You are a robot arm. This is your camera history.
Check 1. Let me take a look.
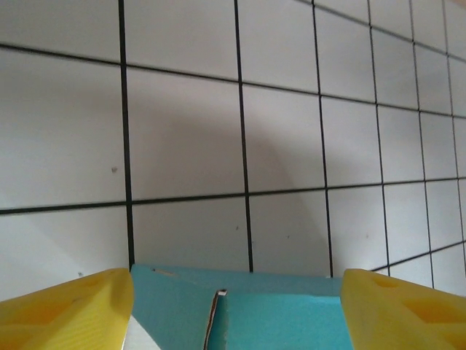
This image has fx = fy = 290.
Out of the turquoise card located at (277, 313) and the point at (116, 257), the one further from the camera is the point at (116, 257).
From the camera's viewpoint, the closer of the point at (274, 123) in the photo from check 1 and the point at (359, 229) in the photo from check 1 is the point at (274, 123) in the photo from check 1.
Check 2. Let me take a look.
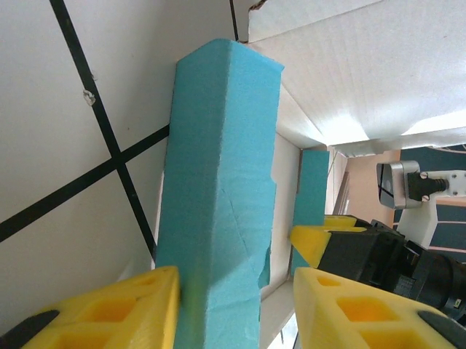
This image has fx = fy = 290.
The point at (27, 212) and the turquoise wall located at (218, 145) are 0.053 m apart.
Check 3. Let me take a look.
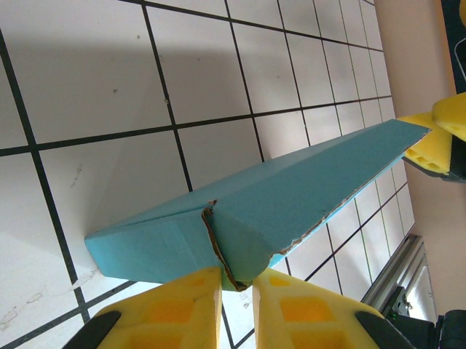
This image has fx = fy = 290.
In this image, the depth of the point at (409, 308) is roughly 0.562 m.
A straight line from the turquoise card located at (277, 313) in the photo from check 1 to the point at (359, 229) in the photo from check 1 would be 0.245 m long.
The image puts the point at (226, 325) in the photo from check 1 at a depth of 0.106 m.
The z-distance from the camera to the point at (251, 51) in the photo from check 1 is 0.265 m.
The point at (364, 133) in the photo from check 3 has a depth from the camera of 0.183 m.
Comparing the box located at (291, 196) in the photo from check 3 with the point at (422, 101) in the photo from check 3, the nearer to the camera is the box located at (291, 196) in the photo from check 3.
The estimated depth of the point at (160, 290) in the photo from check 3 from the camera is 0.073 m.
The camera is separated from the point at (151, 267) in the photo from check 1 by 0.196 m.
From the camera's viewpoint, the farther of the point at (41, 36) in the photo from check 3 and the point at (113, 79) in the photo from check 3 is the point at (113, 79) in the photo from check 3.
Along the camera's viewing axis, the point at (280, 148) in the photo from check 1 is 0.276 m out.
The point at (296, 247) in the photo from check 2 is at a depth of 0.260 m.
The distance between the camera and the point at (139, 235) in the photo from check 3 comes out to 0.128 m.
